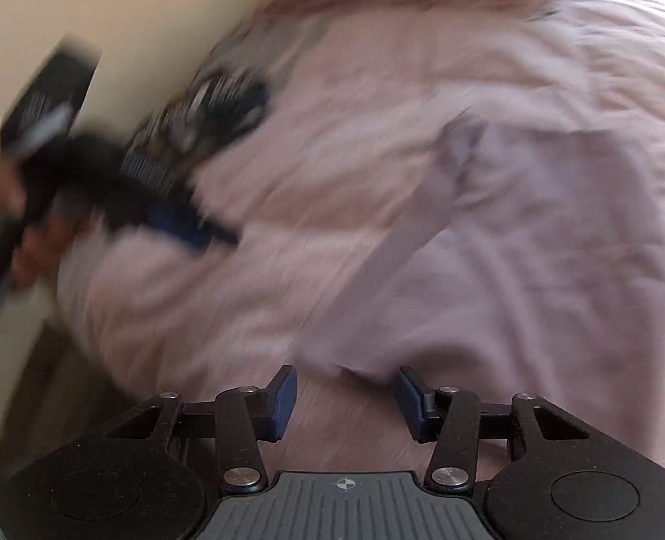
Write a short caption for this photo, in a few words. Grippers near cloth on a pink bed
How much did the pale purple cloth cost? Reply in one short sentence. I can't tell its price from the photo.
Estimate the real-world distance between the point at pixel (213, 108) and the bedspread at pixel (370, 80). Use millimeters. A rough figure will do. About 212 millimetres.
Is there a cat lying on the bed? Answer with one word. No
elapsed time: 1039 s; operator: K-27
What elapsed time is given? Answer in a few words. 1039 s
